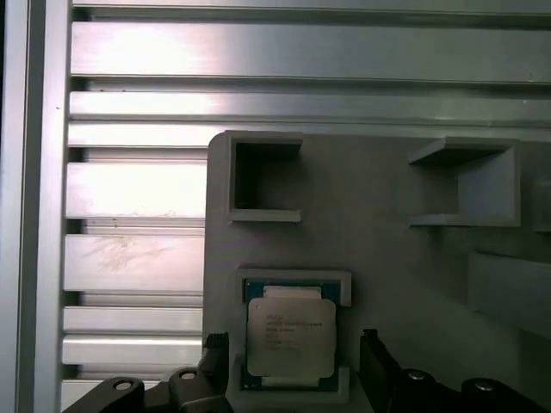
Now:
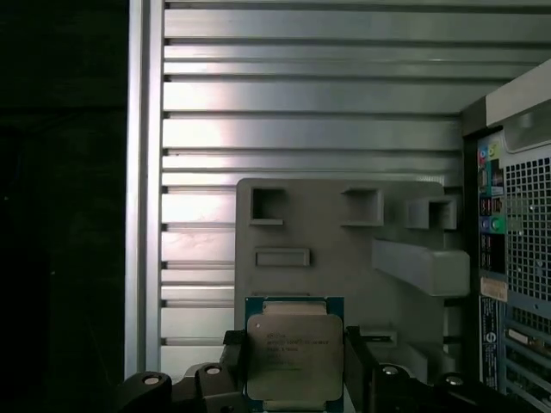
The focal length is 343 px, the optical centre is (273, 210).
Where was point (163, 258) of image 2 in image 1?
[67, 285]
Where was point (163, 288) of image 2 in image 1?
[66, 342]
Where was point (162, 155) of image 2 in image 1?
[70, 89]
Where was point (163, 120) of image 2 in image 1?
[72, 23]
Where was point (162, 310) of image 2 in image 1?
[63, 384]
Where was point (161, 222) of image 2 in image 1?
[66, 216]
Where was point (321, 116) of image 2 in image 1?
[372, 21]
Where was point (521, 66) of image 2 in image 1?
out of view
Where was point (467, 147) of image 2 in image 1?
out of view
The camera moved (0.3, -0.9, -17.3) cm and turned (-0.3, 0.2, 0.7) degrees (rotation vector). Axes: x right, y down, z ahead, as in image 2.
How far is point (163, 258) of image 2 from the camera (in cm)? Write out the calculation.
Match in image 1: (67, 285)
Lens distortion: small
Corrected for the turn = (67, 285) rotated by (0.3, -0.2, -0.7) degrees = (67, 286)
Disparity in x = 67 - 163 = -96 px
Pixels from centre = 67 - 273 = -206 px
Depth = (focal length × move right - pixels from centre × move ahead) / disparity = (343 × 0.3 - (-206) × (-17.3)) / (-96) = (102.9 - 3563.8) / (-96) = -3460.9 / (-96) = 36.1 cm
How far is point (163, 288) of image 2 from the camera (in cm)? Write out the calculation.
Match in image 1: (66, 342)
Lens distortion: small
Corrected for the turn = (66, 342) rotated by (0.3, -0.2, -0.7) degrees = (66, 343)
Disparity in x = 66 - 163 = -97 px
Pixels from centre = 66 - 273 = -207 px
Depth = (focal length × move right - pixels from centre × move ahead) / disparity = (343 × 0.3 - (-207) × (-17.3)) / (-97) = (102.9 - 3581.1) / (-97) = -3478.2 / (-97) = 35.9 cm
